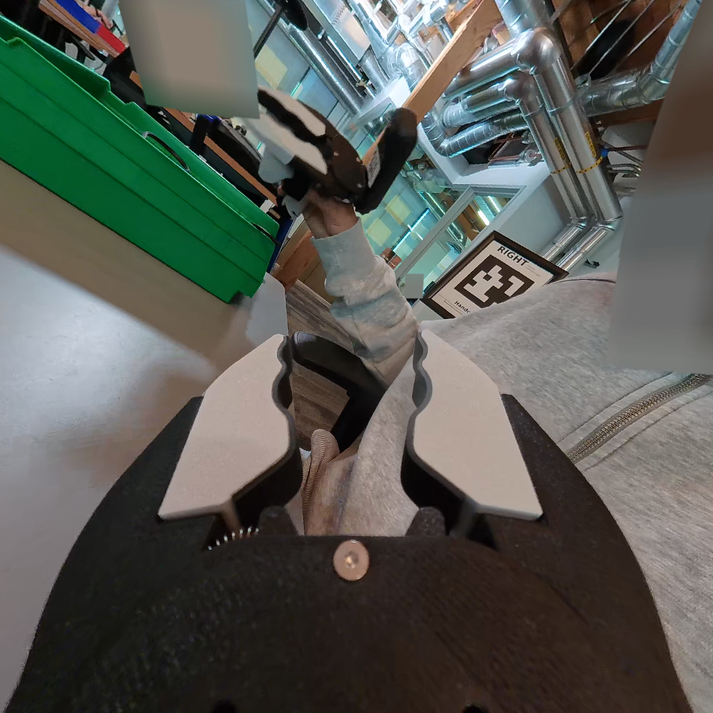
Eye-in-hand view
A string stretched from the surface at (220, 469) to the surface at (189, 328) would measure 10.2 inches.
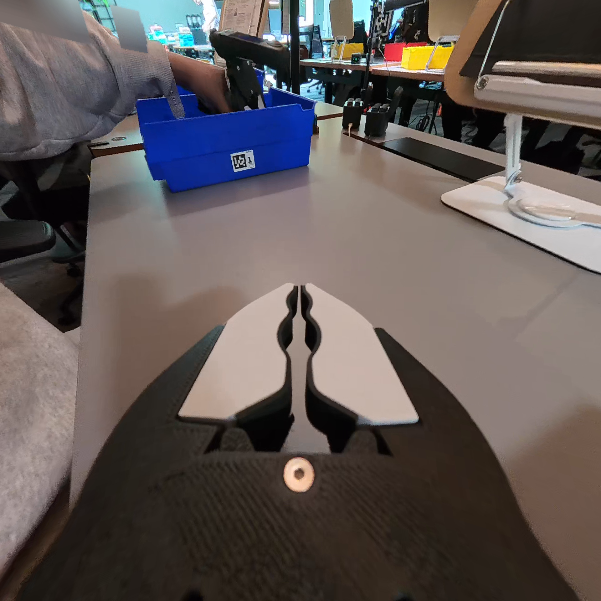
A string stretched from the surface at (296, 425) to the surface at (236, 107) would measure 20.7 inches.
